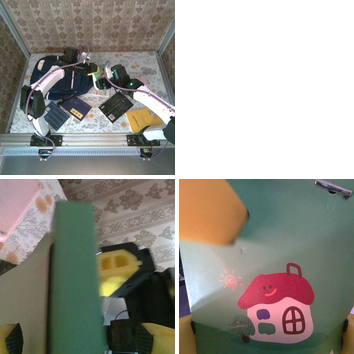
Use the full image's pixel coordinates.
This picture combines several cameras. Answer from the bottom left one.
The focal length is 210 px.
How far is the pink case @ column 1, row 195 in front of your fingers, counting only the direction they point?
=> 30.5 centimetres
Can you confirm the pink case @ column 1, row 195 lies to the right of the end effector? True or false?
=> False
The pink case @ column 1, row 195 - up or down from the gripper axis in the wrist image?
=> Up
